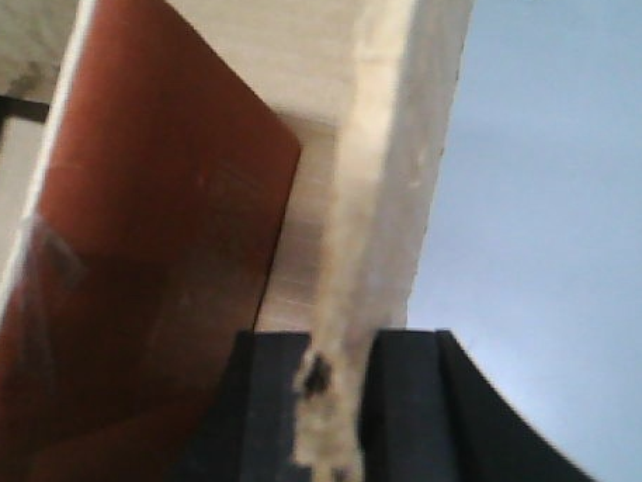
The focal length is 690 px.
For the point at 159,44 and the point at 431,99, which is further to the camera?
the point at 159,44

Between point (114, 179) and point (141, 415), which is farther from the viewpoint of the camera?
point (141, 415)

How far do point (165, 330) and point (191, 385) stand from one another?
4.2 cm

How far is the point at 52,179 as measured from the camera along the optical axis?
16.0cm

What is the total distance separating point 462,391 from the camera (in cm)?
9.2

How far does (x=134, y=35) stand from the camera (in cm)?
17.7

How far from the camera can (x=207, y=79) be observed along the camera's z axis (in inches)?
8.68

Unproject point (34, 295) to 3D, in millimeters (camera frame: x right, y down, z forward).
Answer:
(-64, 12, 161)

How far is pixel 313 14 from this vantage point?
0.924 ft

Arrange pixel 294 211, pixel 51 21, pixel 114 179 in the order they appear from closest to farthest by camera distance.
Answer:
pixel 114 179 → pixel 51 21 → pixel 294 211

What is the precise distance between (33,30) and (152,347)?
109 mm

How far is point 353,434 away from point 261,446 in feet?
0.04

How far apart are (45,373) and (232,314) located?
11.1 centimetres

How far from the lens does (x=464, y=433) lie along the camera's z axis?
85 mm

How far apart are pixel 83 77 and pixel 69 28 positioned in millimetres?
62

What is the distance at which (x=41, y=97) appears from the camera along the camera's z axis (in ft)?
0.91

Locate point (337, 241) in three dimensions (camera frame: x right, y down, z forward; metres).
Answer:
(0.002, 0.000, 0.091)

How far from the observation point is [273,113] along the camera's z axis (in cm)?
26.6

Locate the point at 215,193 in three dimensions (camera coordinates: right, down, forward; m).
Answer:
(-0.036, -0.017, 0.241)

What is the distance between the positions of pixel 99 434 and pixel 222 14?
172mm

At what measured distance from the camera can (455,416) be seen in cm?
9.0

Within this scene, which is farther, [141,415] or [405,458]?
[141,415]

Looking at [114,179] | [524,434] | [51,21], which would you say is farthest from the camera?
[51,21]
